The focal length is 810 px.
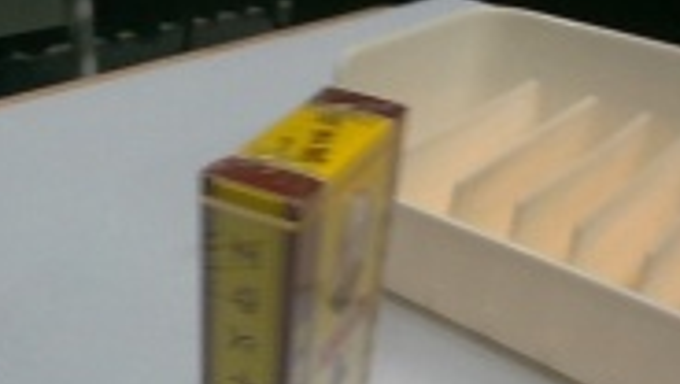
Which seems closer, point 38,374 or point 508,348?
point 38,374

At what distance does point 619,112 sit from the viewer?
0.38 metres

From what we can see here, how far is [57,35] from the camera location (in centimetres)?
251.1

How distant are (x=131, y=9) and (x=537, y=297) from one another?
8.637 feet

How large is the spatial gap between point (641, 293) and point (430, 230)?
0.250 feet

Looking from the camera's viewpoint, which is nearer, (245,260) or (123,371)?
(245,260)

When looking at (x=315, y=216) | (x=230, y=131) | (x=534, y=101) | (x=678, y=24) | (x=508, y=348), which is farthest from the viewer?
(x=678, y=24)

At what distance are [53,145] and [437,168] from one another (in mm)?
234

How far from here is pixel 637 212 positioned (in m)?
0.32

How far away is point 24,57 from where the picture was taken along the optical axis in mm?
2416

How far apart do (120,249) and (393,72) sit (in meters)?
0.15

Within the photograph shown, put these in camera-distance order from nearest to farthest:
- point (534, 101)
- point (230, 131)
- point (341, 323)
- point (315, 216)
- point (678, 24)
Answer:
point (315, 216) < point (341, 323) < point (534, 101) < point (230, 131) < point (678, 24)

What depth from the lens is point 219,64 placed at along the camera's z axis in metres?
0.59

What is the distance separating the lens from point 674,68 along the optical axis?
365 mm

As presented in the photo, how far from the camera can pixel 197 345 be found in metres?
0.30

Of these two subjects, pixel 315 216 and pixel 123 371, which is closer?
pixel 315 216

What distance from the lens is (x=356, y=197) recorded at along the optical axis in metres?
0.18

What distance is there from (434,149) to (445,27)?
0.08m

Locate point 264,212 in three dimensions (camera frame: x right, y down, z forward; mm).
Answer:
(-15, 4, 161)

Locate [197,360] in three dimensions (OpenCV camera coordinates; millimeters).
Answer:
(-54, 63, 296)

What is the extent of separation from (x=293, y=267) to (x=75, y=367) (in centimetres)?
15.7

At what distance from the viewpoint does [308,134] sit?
0.597 feet

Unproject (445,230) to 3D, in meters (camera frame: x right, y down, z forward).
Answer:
(0.038, 0.014, 0.298)
